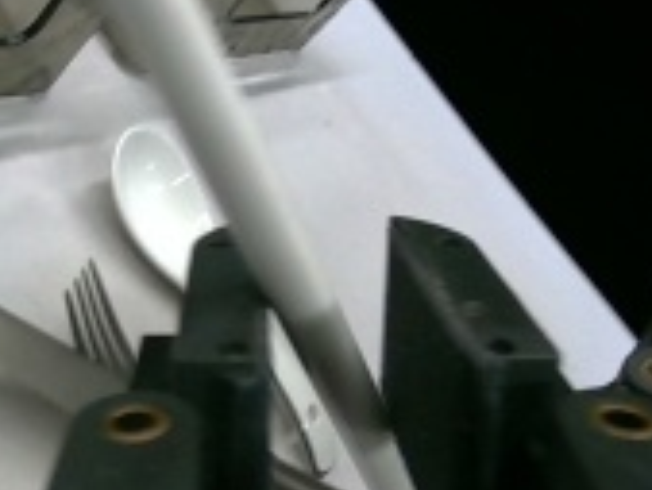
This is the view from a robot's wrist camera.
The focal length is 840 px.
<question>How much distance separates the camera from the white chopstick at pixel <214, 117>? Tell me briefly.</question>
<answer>0.077 m from the camera.</answer>
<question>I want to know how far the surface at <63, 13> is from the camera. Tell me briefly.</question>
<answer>Approximately 0.253 m.</answer>
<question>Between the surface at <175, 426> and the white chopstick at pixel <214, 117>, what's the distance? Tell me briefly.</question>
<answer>Close to 0.028 m.</answer>
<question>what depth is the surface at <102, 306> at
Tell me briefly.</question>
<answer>Estimated at 0.253 m.</answer>
